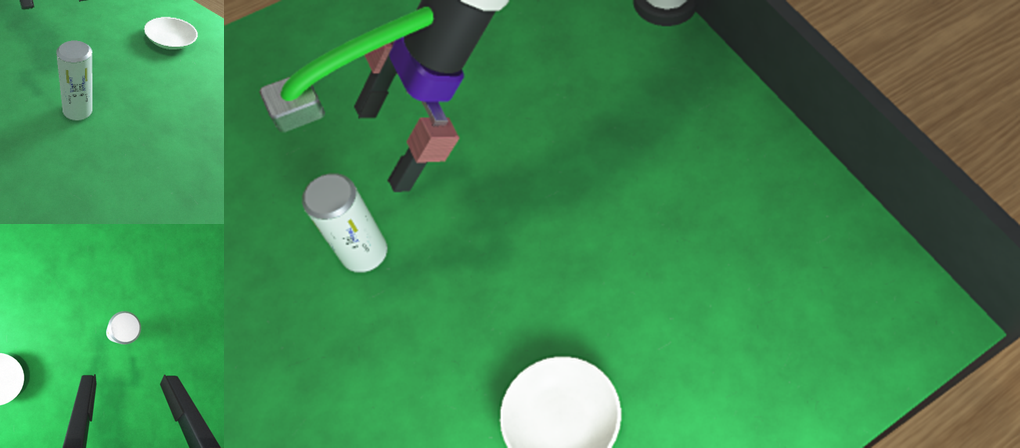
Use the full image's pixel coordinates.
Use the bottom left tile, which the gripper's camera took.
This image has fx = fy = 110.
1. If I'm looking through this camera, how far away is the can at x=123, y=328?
Close to 16.7 centimeters.
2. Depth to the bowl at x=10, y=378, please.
27.3 centimeters.
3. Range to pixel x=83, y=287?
29.7 centimeters or so.
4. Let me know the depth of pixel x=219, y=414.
Roughly 31.7 centimeters.
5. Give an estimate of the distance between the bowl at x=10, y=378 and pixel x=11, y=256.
Estimated: 31.9 centimeters.
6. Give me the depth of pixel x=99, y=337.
Pixel x=99, y=337 sits about 29.7 centimeters away.
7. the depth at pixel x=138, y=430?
It's 29.8 centimeters away.
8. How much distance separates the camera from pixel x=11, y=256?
Pixel x=11, y=256 sits about 28.5 centimeters away.
